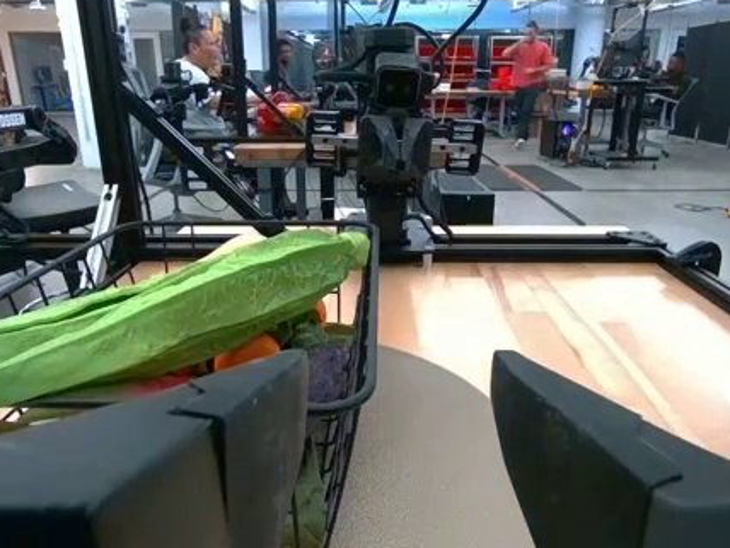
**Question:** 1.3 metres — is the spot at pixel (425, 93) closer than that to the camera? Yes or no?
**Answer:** yes

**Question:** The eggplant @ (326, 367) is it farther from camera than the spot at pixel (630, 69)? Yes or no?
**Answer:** no

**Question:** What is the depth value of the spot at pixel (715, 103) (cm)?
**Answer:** 448.4 centimetres

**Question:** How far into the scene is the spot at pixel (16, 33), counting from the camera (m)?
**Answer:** 3.945 metres

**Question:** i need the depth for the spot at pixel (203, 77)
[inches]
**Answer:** 93.4 inches

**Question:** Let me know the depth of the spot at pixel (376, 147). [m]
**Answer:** 0.589 metres

